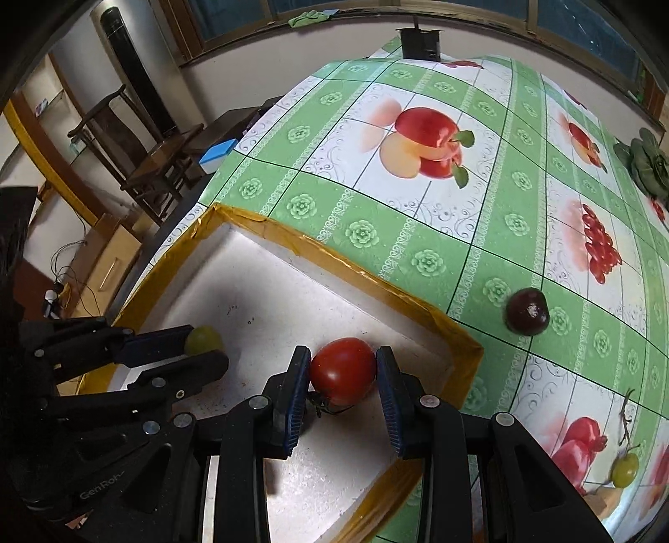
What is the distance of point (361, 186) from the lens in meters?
0.18

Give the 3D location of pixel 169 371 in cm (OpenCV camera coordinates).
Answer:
(-8.2, 4.0, 9.8)

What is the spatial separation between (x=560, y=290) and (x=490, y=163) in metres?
0.12

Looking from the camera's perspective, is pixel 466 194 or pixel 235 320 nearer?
pixel 235 320

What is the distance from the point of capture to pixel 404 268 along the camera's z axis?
0.16 meters

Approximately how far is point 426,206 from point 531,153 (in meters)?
0.16

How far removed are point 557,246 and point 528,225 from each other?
0.03m

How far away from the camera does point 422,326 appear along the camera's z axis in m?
0.11

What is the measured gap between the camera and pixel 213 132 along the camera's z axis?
944mm

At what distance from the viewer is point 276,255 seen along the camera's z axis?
0.17 metres

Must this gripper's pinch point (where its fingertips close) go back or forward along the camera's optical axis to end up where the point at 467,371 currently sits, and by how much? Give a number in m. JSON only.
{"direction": "back", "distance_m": 0.037}

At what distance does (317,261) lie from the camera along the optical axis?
13.1cm

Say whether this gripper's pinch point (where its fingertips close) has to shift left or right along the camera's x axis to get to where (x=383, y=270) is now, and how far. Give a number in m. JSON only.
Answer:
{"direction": "right", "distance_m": 0.026}

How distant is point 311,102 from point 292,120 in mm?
32

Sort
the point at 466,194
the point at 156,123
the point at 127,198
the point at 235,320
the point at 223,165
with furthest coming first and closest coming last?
the point at 127,198
the point at 156,123
the point at 223,165
the point at 466,194
the point at 235,320

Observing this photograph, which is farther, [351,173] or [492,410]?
[351,173]

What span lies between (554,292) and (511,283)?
0.04 meters

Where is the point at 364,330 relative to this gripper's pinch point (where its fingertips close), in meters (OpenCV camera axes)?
(0.012, -0.012, 0.013)

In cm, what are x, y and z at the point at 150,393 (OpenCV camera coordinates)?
(-8.0, 4.4, 7.9)

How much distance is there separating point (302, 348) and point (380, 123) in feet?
0.63

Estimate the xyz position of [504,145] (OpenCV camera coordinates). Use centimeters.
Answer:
(15.7, -13.7, 18.5)

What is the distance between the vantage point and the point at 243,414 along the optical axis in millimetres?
71

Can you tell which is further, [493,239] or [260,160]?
[260,160]

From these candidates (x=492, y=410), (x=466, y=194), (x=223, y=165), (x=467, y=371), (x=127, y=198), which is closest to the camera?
(x=467, y=371)

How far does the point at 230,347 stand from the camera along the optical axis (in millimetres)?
148

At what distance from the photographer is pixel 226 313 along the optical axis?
15.7 centimetres

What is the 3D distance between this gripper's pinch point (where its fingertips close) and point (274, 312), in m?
0.05
